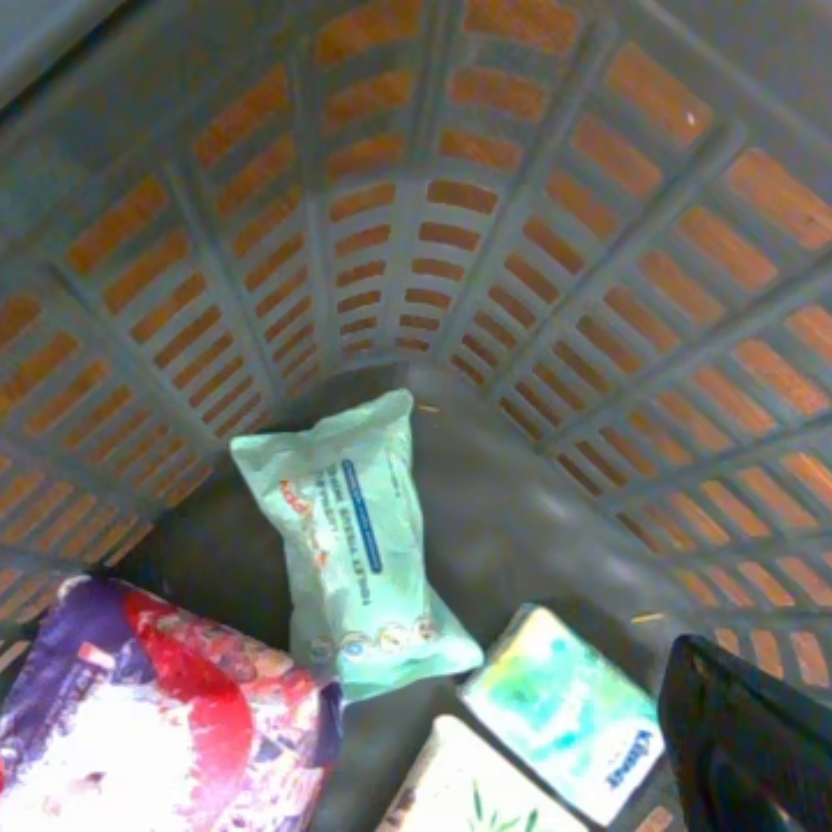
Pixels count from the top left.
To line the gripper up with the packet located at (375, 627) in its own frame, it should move 2 cm right and 14 cm down.
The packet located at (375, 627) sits 21 cm from the gripper's fingertips.
